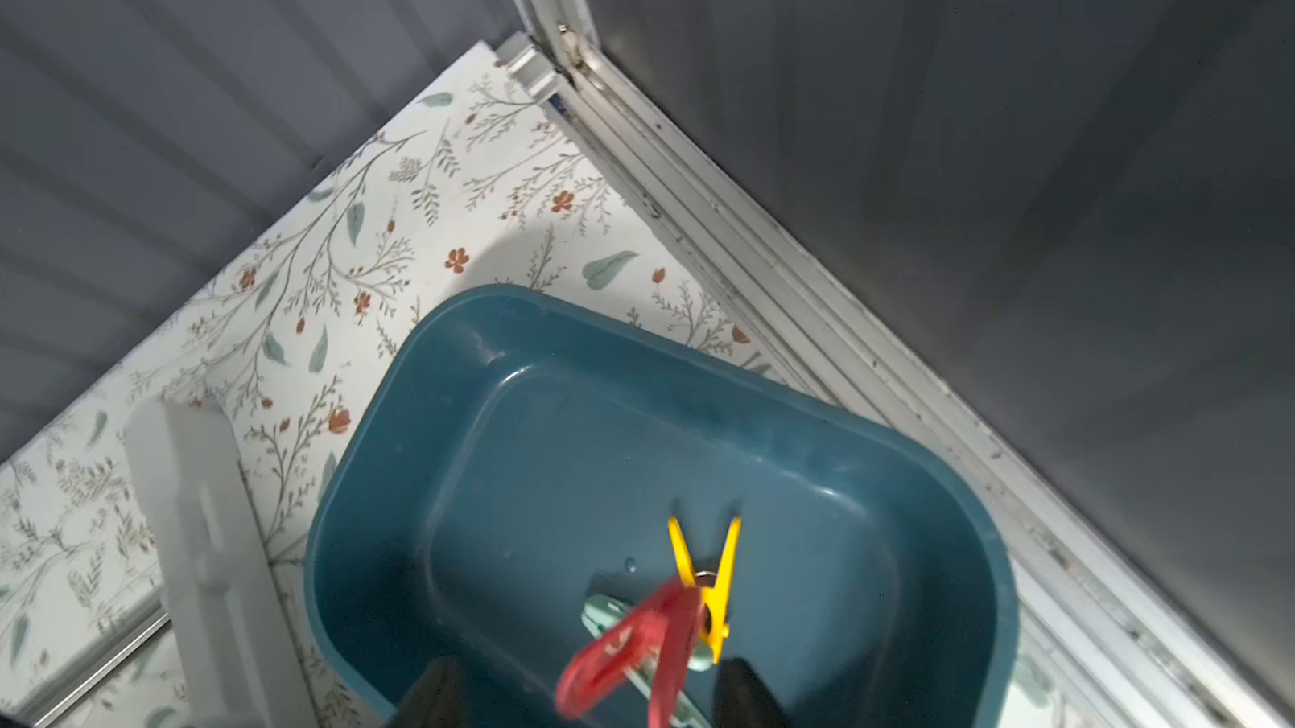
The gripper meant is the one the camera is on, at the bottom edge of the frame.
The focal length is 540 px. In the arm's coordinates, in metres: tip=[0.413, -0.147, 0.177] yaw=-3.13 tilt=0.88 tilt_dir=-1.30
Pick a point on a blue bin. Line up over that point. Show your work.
Blue bin: pixel (381, 413)
Going straight down, the gripper lands at: (695, 650)
Offset right in the image: about -0.132 m
Offset up in the image: about 0.091 m
Image right, in the arm's axes = (cos(yaw), sin(yaw)) = (cos(-3.13), sin(-3.13)) = (-1.000, -0.012)
Image up, in the arm's axes = (-sin(yaw), cos(yaw)) = (0.012, -1.000)
Move = offset right * image right + offset up * image up = -0.132 * (-1.000, -0.012) + 0.091 * (0.012, -1.000) = (0.133, -0.089) m
Goal = tip + move = (0.413, -0.147) + (0.133, -0.089) = (0.546, -0.236) m
Distance to move = sqrt(0.133^2 + (-0.089)^2) = 0.160 m
Already lined up (within 0.02 m)? 0.160 >= 0.02, so no
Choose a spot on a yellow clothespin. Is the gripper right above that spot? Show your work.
Yellow clothespin: pixel (712, 594)
Going straight down, the gripper lands at: (695, 650)
Offset right in the image: about 0.006 m
Offset up in the image: about 0.020 m
Image right, in the arm's axes = (cos(yaw), sin(yaw)) = (cos(-3.13), sin(-3.13)) = (-1.000, -0.012)
Image up, in the arm's axes = (-sin(yaw), cos(yaw)) = (0.012, -1.000)
Move = offset right * image right + offset up * image up = 0.006 * (-1.000, -0.012) + 0.020 * (0.012, -1.000) = (-0.006, -0.020) m
Goal = tip + move = (0.413, -0.147) + (-0.006, -0.020) = (0.407, -0.167) m
Distance to move = sqrt((-0.006)^2 + (-0.020)^2) = 0.021 m
Lined up (within 0.02 m)? 0.021 >= 0.02, so no
